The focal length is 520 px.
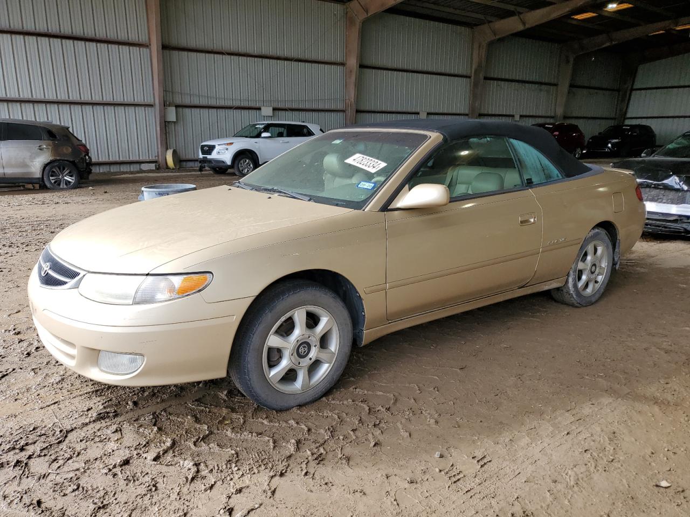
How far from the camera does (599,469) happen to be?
2281mm

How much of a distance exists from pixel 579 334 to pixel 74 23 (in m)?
15.3

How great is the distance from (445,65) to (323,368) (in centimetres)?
2088

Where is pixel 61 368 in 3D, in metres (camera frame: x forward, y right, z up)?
(3.08, -1.68, -0.65)

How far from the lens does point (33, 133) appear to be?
35.2ft

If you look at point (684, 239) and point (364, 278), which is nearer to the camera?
point (364, 278)

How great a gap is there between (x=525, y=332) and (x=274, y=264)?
7.02 ft

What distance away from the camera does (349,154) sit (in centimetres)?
344

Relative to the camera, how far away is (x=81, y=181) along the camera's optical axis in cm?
1278

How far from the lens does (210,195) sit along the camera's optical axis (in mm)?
3516

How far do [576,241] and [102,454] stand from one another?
340 cm

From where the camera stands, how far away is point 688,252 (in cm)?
625

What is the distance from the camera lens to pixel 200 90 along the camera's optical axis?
16.3 metres

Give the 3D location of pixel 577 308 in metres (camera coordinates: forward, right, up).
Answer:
(4.24, 1.90, -0.41)

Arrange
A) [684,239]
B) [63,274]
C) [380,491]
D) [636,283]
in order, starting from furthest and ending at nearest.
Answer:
[684,239] → [636,283] → [63,274] → [380,491]

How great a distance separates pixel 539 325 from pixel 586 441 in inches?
58.7

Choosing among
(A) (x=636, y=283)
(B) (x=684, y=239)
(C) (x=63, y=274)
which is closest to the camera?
(C) (x=63, y=274)

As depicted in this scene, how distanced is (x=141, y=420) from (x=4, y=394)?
84cm

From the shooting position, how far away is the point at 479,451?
2.40 metres

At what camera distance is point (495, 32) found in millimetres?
21188

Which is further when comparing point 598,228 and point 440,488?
point 598,228

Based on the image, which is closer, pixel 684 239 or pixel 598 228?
pixel 598 228

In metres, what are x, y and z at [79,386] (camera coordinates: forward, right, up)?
(2.87, -1.47, -0.71)
